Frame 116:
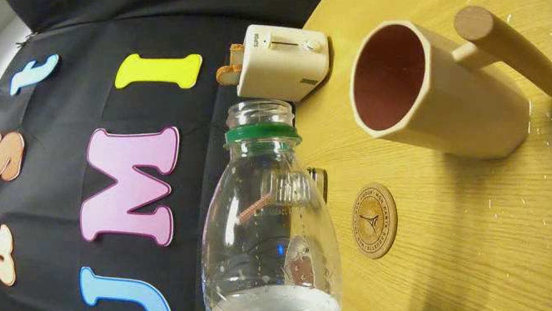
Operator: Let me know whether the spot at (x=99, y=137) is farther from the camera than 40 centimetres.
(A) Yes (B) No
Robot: (A) Yes
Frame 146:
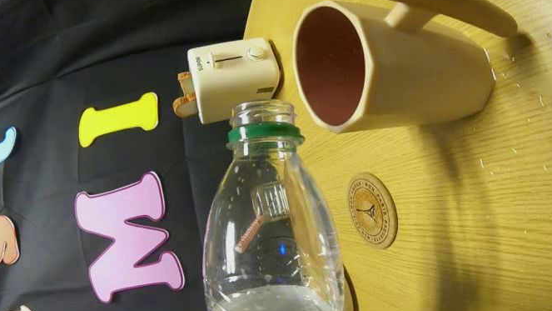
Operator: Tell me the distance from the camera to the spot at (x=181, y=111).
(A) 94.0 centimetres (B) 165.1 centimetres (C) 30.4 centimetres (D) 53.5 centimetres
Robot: (D) 53.5 centimetres
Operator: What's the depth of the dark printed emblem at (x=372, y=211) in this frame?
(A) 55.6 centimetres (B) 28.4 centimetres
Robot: (B) 28.4 centimetres
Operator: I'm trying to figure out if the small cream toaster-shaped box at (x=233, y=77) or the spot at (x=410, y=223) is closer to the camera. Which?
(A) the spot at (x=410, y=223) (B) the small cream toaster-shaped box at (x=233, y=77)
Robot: (A) the spot at (x=410, y=223)
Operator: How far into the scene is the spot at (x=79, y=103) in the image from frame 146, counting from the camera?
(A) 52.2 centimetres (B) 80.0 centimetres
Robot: (B) 80.0 centimetres
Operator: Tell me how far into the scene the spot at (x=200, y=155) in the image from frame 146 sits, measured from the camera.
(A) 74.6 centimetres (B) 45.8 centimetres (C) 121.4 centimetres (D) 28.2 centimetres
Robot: (A) 74.6 centimetres
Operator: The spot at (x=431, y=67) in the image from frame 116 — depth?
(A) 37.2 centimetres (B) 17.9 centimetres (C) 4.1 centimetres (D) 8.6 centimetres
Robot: (D) 8.6 centimetres
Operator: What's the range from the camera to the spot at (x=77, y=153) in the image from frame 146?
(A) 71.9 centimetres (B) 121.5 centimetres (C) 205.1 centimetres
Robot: (A) 71.9 centimetres
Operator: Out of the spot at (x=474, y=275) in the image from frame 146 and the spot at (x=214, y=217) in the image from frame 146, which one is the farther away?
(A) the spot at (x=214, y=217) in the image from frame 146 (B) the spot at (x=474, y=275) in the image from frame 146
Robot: (B) the spot at (x=474, y=275) in the image from frame 146
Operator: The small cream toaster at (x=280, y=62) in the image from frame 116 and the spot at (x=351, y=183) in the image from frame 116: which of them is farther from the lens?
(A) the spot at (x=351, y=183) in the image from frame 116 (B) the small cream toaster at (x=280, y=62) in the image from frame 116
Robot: (B) the small cream toaster at (x=280, y=62) in the image from frame 116
